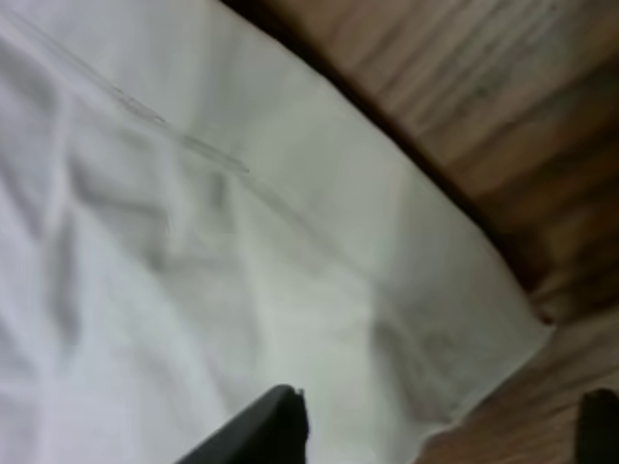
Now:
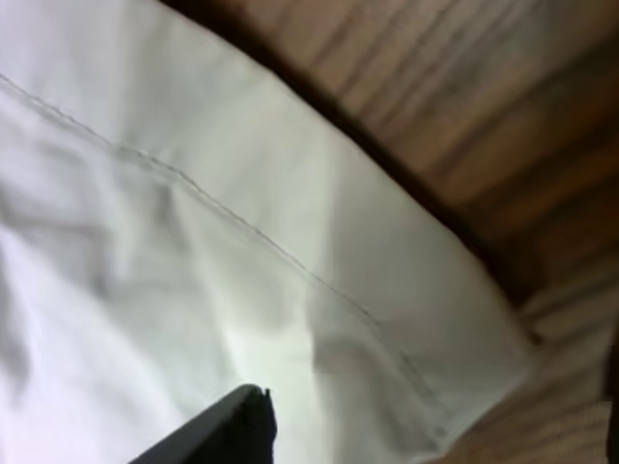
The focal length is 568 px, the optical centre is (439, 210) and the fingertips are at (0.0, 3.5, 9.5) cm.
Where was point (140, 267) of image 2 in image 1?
[191, 244]
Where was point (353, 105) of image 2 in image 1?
[390, 106]
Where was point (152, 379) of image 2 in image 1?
[189, 347]
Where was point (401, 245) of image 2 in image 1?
[431, 236]
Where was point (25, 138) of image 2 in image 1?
[105, 125]
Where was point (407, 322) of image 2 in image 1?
[430, 305]
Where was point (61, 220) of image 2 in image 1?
[128, 199]
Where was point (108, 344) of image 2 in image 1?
[155, 313]
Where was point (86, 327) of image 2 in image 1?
[137, 296]
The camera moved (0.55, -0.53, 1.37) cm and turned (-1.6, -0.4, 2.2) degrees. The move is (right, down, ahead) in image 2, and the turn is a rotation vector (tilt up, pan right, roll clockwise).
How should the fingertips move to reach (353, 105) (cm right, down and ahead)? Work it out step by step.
In image 1: (390, 106)
Lens distortion: small
Without the rotation = (390, 106) rotated by (1.6, 0.4, -2.2) degrees = (389, 91)
Shift in x = 389 - 353 = 36 px
Pixels from centre = 389 - 439 = -50 px
Depth = (focal length · move right - pixels from centre · move ahead) / shift = (568 · 0.55 - (-50) · 1.37) / 36 = (312.4 - (-68.5)) / 36 = 380.9 / 36 = 10.6 cm
Right of the camera = (x - centre x) · depth / focal length = (353 - 439) · 10.6 / 568 = -1.6 cm
Down from the camera = (y - centre y) · depth / focal length = (105 - 210) · 10.6 / 568 = -2.0 cm
Offset = (right, down, depth) - fingertips = (-1.6, -2.0, 10.6) - (0.0, 3.5, 9.5) = (-1.6, -5.5, 1.1) cm
Is that point where the fingertips would close? no
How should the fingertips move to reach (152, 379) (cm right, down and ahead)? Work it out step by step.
In image 1: (189, 347)
Lens distortion: small
Without the rotation = (189, 347) rotated by (1.6, 0.4, -2.2) degrees = (200, 339)
Shift in x = 200 - 152 = 48 px
Pixels from centre = 200 - 439 = -239 px
Depth = (focal length · move right - pixels from centre · move ahead) / shift = (568 · 0.55 - (-239) · 1.37) / 48 = (312.4 - (-327.43)) / 48 = 639.83 / 48 = 13.3 cm
Right of the camera = (x - centre x) · depth / focal length = (152 - 439) · 13.3 / 568 = -6.7 cm
Down from the camera = (y - centre y) · depth / focal length = (379 - 210) · 13.3 / 568 = 4.0 cm
Offset = (right, down, depth) - fingertips = (-6.7, 4.0, 13.3) - (0.0, 3.5, 9.5) = (-6.7, 0.5, 3.8) cm
Is that point where the fingertips would close? no
